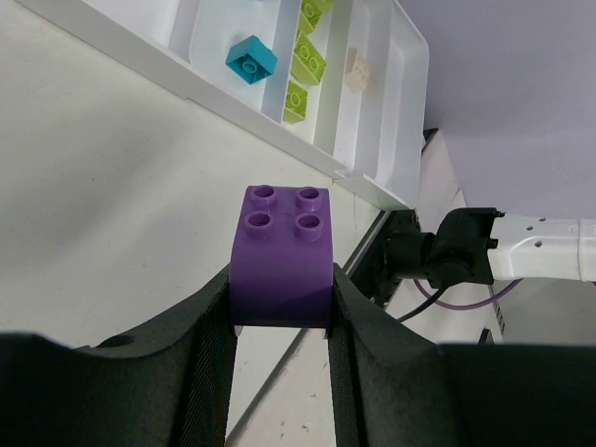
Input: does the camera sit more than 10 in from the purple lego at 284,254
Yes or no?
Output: No.
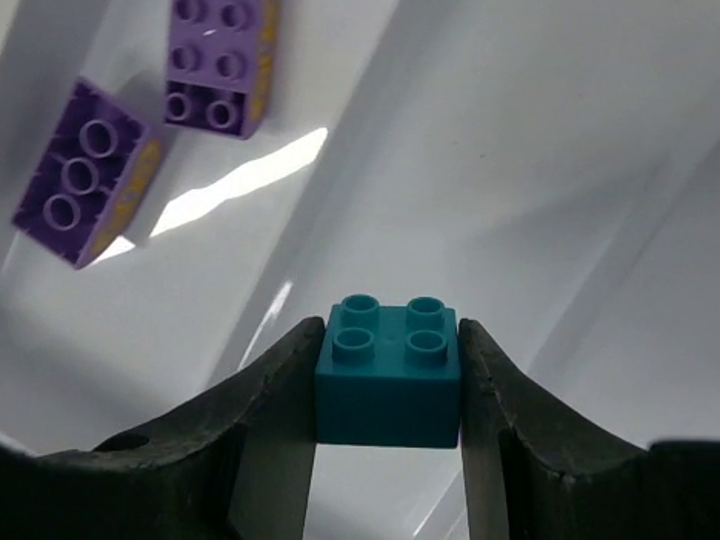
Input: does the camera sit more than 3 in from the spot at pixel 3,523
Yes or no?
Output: No.
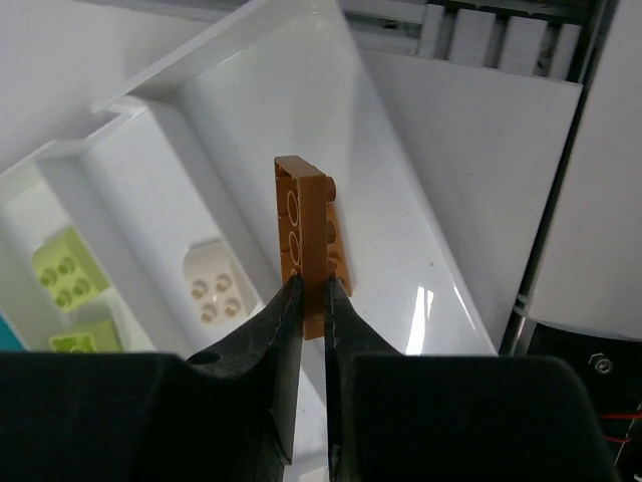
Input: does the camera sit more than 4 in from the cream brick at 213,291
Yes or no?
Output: Yes.
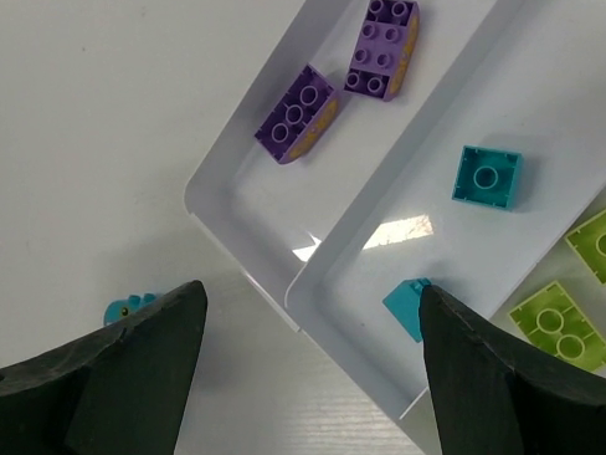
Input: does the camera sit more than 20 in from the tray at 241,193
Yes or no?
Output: No.
